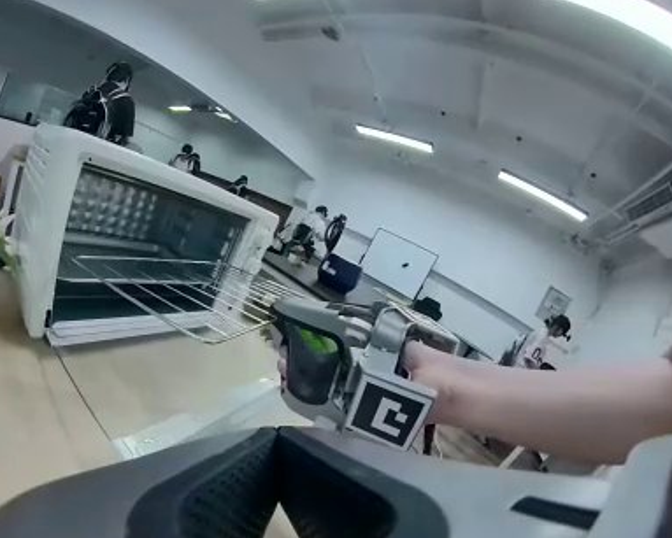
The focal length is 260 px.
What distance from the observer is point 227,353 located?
0.45 m

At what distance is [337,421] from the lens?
20.4 centimetres

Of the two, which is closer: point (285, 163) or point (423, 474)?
point (423, 474)

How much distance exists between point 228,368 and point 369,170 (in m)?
5.32

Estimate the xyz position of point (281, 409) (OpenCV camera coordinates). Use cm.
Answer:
(-8.2, 23.0, 38.8)

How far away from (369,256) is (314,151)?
2410mm

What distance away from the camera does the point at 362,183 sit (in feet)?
17.19

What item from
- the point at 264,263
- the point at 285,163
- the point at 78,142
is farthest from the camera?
the point at 285,163

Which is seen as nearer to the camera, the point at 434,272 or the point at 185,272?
the point at 185,272

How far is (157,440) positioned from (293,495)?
0.573 ft

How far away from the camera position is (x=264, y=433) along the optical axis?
0.09m

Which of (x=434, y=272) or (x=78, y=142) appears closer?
(x=78, y=142)

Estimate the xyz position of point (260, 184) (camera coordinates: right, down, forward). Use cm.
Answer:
(-153.5, -181.7, 536.5)

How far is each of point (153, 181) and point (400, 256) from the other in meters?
4.75

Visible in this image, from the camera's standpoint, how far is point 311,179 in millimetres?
5575

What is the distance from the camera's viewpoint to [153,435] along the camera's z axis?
0.558 ft

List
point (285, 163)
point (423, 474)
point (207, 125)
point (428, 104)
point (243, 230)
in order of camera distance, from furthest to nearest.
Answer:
point (285, 163), point (207, 125), point (428, 104), point (243, 230), point (423, 474)

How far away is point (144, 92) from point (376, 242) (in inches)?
182.27

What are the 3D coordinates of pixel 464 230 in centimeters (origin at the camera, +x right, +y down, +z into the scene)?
(221.3, -68.3, 455.9)

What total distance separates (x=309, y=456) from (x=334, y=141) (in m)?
6.17

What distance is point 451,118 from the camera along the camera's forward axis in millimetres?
3503

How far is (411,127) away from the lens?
13.412ft

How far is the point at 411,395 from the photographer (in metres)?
0.17
